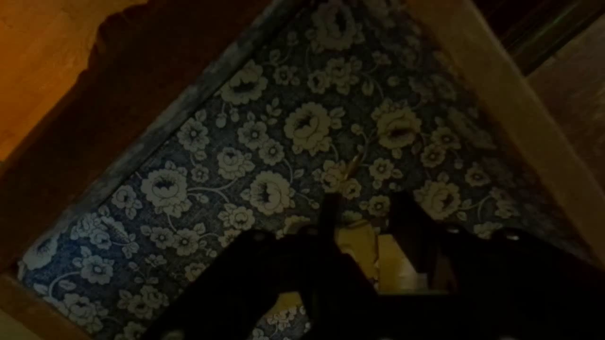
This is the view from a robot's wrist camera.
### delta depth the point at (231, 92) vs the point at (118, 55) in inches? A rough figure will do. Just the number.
2

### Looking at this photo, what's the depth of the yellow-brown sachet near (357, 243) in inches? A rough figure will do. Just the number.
7

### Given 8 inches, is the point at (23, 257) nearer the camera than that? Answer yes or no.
Yes

